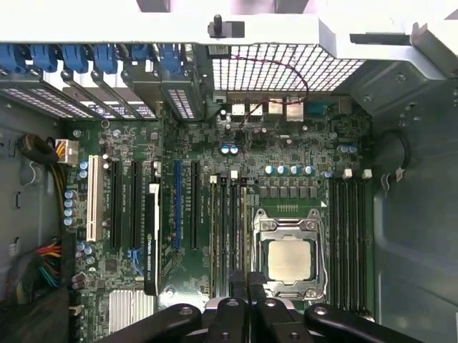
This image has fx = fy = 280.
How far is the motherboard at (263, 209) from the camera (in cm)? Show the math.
Real span ≈ 31.7 cm
Opposite edges: (69, 231), (371, 197)
Span in pixels = √((371 - 69)² + (231 - 197)²) = 304 px
Distance from the camera = focal length · real span / span in pixels = 280 · 31.7 / 304 = 29.2 cm
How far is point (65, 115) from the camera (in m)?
0.28
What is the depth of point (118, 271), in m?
0.29
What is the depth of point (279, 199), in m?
0.30
